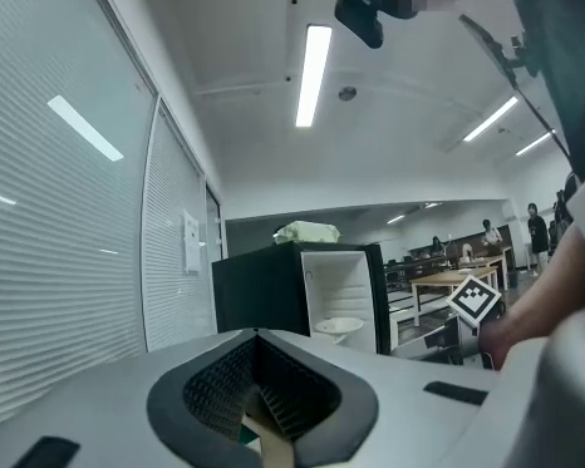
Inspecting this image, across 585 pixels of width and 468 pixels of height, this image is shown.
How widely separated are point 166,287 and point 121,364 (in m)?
1.090

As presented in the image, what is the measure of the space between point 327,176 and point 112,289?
3.312m

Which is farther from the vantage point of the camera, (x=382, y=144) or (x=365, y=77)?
(x=382, y=144)

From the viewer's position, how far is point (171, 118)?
3.673 feet

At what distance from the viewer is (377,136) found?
3.507 meters

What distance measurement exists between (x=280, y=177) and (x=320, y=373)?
10.736ft

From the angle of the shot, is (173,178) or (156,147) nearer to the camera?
(156,147)

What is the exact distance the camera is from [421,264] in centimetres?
378.4

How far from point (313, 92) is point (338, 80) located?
3.366 ft

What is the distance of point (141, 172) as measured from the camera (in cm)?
75.7

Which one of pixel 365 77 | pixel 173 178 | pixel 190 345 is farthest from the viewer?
pixel 365 77

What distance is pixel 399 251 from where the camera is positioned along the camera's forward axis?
419.2cm

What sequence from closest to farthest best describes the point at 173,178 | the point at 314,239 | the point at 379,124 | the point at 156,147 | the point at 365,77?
the point at 314,239 → the point at 156,147 → the point at 173,178 → the point at 365,77 → the point at 379,124

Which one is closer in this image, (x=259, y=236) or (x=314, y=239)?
(x=314, y=239)

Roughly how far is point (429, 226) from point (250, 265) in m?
5.320

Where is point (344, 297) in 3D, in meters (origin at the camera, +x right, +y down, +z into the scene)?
(0.198, 0.235, 0.693)

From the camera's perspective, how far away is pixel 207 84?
193.0 centimetres

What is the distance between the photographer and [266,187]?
122.09 inches

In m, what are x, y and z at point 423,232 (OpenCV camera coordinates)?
(3.207, -0.039, 4.360)

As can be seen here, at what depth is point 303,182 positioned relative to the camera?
10.538 feet

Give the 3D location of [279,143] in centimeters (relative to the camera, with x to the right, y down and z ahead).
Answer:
(-19.8, -164.7, 328.2)

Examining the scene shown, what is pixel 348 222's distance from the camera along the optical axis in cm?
398.5

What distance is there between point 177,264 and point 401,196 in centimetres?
382.0
